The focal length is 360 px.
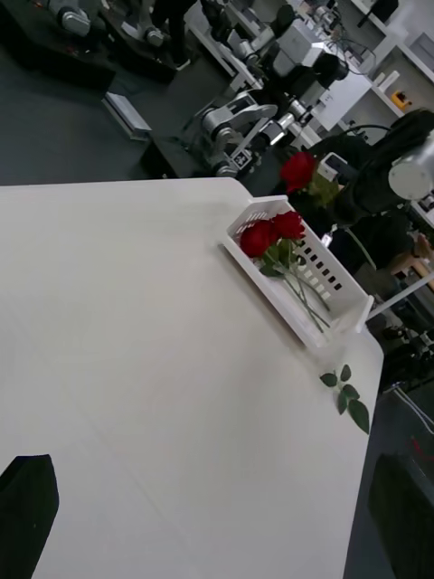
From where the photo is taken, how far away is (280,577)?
1.371 ft

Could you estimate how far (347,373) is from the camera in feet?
2.58

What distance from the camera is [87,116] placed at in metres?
2.32

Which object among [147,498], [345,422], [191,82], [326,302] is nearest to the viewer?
[147,498]

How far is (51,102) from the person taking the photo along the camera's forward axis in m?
2.15

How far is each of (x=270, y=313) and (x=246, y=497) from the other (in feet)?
1.30

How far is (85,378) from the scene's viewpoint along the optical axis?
0.41m

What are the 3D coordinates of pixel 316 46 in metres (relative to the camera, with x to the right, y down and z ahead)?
(0.546, -1.306, 1.881)

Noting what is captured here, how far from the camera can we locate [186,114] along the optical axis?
3538 mm

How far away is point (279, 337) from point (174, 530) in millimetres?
434

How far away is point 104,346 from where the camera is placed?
0.46m

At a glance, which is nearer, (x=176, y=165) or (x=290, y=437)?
(x=290, y=437)

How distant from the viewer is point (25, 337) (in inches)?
15.70

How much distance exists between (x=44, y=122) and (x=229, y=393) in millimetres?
2070

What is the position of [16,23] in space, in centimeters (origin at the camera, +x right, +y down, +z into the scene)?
(-116.6, -156.4, 206.3)

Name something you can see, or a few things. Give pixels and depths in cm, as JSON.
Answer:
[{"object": "white tray", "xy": [299, 281], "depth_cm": 94.4}]

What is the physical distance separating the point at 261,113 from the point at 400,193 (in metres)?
1.82

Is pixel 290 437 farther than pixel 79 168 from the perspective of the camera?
No
